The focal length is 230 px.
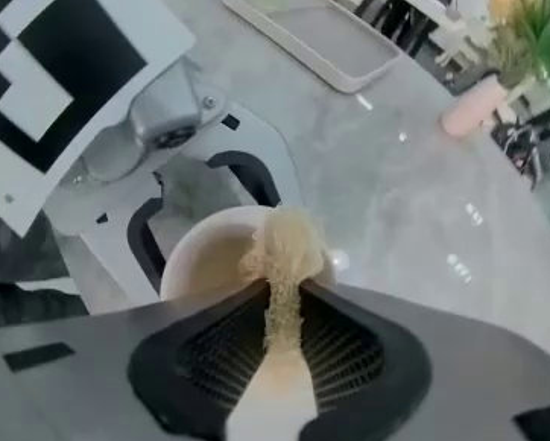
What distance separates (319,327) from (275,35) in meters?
0.37

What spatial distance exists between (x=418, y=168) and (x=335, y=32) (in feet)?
0.98

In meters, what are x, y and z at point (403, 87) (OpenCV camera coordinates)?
(0.238, -0.234, 0.334)

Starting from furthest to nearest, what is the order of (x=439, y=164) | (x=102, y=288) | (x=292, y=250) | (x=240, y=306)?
(x=439, y=164), (x=102, y=288), (x=292, y=250), (x=240, y=306)

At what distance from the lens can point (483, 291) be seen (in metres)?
0.25

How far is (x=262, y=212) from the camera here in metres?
0.12

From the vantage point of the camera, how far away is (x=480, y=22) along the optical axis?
4.564 ft

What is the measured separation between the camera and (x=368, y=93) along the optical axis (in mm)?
304

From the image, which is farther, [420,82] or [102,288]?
[420,82]

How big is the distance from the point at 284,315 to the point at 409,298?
18.1cm

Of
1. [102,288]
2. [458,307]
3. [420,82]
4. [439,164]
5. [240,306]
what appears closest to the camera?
[240,306]

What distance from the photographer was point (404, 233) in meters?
0.25

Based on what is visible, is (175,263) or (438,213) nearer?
(175,263)

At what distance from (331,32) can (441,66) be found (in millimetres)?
2992

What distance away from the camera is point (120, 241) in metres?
0.11

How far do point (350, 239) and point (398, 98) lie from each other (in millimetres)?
277

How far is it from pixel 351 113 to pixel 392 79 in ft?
0.53

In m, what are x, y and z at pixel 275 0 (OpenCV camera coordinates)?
(-0.004, -0.366, 0.275)

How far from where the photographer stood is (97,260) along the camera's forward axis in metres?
0.17

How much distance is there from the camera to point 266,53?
278 mm

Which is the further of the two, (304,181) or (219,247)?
(304,181)

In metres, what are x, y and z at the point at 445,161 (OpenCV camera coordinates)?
(0.272, -0.080, 0.302)

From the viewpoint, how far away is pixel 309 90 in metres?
0.28
